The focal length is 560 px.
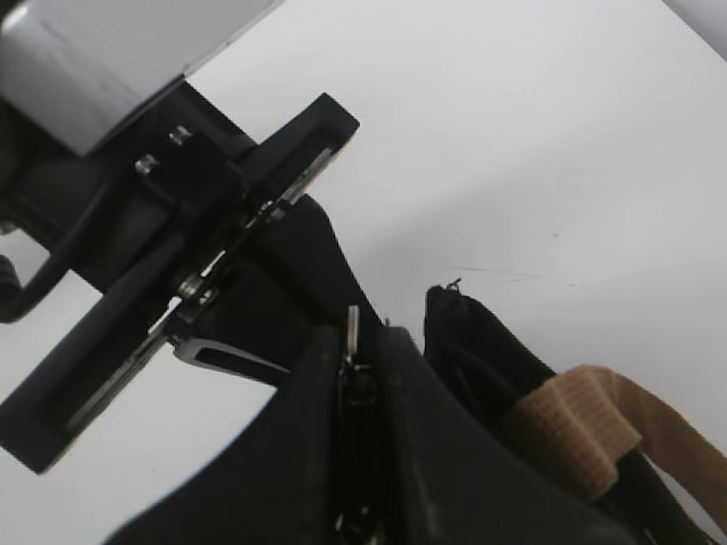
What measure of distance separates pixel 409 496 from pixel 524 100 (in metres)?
0.37

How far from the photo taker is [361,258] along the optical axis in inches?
14.27

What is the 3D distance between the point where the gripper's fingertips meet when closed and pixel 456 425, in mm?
43

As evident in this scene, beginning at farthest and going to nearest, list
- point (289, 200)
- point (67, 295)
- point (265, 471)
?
1. point (67, 295)
2. point (289, 200)
3. point (265, 471)

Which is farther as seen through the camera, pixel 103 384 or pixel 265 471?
pixel 103 384

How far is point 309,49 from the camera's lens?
1.433 feet

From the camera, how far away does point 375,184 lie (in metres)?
0.38

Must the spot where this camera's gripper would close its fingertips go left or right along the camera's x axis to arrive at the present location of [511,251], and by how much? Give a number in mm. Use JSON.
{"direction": "right", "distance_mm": 92}

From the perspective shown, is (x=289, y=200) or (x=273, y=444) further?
(x=289, y=200)

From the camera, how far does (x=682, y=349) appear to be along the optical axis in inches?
12.27

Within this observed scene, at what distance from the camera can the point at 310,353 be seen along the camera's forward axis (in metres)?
0.10

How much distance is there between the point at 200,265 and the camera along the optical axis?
148 millimetres

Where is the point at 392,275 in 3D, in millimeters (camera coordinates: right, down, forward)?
(17, 15, 355)

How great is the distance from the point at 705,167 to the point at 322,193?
0.24m

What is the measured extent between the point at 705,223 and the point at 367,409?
1.025 feet

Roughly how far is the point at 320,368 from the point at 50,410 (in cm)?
7.0

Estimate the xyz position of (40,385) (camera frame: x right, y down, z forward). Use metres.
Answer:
(-0.072, 0.029, 0.124)

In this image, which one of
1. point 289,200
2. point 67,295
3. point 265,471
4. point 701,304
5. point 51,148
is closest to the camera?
point 265,471

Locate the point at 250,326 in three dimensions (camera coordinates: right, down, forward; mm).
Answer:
(-31, 20, 151)

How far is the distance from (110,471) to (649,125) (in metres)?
0.40

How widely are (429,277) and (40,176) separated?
0.25 meters

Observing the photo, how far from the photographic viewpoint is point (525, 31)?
41.1 cm

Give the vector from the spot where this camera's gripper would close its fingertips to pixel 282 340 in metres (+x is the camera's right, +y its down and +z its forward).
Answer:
(-0.022, -0.001, 0.034)

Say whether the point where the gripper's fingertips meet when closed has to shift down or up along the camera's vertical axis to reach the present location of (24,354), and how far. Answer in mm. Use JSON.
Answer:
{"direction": "down", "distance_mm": 43}

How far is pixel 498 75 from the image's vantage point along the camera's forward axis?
15.75 inches

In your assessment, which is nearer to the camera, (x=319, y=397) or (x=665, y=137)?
(x=319, y=397)

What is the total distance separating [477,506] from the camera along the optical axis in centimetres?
6.1
